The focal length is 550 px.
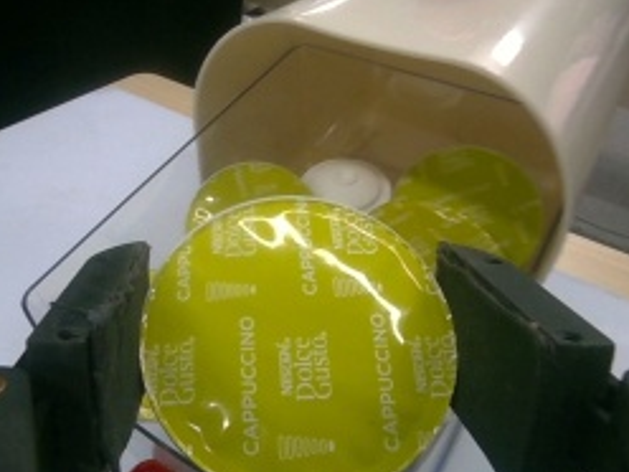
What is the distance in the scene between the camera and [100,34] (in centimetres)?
108.6

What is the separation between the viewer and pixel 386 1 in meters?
0.177

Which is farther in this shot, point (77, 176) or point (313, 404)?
point (77, 176)

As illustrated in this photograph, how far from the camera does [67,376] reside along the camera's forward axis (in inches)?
2.60

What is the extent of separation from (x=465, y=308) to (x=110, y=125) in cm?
48.8

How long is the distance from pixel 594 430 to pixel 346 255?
42mm

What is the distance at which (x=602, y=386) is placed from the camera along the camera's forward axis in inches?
2.94

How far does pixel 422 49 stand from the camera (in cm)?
14.9

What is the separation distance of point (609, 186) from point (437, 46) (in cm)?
193.1

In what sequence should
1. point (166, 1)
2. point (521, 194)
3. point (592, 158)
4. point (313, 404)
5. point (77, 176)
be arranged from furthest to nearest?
point (166, 1) > point (77, 176) > point (521, 194) > point (592, 158) > point (313, 404)

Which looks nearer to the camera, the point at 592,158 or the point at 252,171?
the point at 592,158

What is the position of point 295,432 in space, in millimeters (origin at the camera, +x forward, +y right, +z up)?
(85, -3, -30)

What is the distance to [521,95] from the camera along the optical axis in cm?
14.1

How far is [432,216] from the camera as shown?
0.203m

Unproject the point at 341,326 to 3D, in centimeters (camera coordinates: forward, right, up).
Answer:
(9.0, 0.4, -1.5)

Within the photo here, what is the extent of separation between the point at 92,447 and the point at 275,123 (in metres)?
0.187

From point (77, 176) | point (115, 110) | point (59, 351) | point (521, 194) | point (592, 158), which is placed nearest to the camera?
point (59, 351)

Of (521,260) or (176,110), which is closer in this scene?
(521,260)

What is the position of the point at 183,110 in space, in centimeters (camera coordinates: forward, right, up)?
(55.3, -13.4, 12.8)

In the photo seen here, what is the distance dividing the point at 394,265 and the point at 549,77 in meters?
0.092

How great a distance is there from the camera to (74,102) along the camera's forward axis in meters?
0.537

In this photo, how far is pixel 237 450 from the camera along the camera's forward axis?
0.276ft
